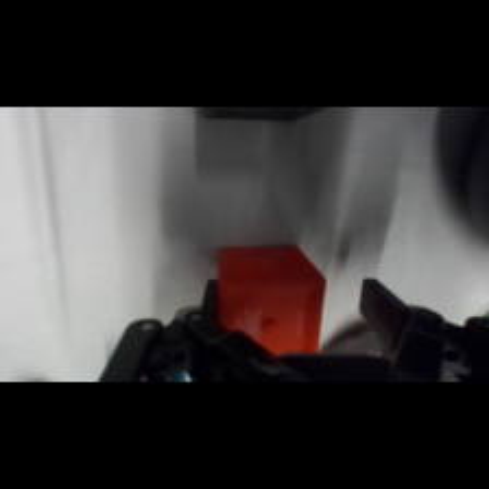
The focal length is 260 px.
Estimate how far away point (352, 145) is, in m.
0.16
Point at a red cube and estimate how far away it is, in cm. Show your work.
Pixel: (273, 295)
Edges: (219, 301), (321, 301)
Apparent span = 321 − 219 = 102 px
Real span ≈ 4.9 cm
Depth = focal length × real span / apparent span = 260 × 4.9 / 102 = 12.5 cm
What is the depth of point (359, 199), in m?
0.17
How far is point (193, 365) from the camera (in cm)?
10.3
